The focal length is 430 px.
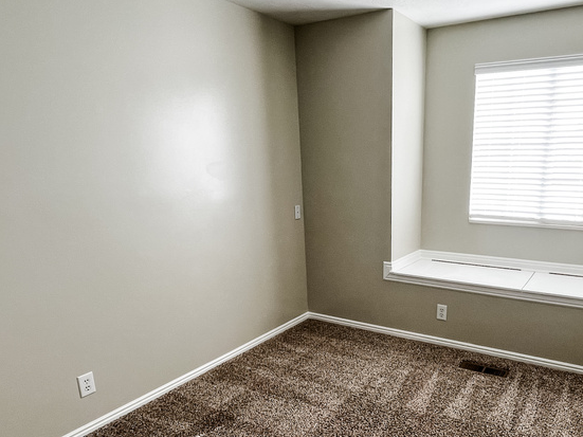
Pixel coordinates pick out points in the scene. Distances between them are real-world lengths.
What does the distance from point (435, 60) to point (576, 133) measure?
1.23 metres

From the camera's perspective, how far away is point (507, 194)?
3.21m

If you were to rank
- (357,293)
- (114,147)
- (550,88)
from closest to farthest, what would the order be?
(114,147) → (550,88) → (357,293)

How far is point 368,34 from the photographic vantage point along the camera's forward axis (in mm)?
3213

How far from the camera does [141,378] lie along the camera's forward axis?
264 centimetres

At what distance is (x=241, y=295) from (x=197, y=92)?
1.39 metres

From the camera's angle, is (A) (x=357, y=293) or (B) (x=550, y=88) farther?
(A) (x=357, y=293)

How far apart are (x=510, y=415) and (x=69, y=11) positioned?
303 centimetres

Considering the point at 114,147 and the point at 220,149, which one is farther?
the point at 220,149

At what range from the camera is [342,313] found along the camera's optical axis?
367cm

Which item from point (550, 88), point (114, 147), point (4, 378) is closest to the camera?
point (4, 378)

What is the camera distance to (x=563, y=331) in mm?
2538

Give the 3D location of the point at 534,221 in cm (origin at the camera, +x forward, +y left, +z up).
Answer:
(309, -190, -3)

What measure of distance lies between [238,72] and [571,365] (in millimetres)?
3006

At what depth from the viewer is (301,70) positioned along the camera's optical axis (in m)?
3.61

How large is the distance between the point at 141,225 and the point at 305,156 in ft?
5.02

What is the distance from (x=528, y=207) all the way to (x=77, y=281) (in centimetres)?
302

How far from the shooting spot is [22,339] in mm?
2176

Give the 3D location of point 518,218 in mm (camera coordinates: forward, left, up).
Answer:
(3170, -1808, -6)

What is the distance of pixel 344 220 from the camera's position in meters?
3.52

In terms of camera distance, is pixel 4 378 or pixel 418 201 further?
pixel 418 201

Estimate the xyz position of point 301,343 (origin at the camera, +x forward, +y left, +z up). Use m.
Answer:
(3.37, -0.10, -1.02)

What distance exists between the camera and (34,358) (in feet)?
7.26
